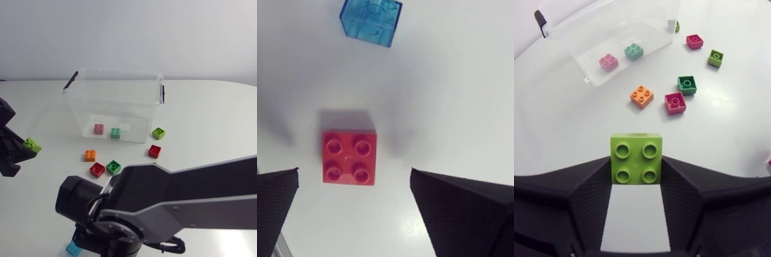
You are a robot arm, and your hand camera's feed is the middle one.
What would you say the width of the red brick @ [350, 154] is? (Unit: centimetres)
~3.2 cm
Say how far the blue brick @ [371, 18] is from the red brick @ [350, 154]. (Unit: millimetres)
~78 mm
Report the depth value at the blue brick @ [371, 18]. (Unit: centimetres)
~9.8 cm
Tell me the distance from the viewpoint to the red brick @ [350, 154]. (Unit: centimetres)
~11.5 cm
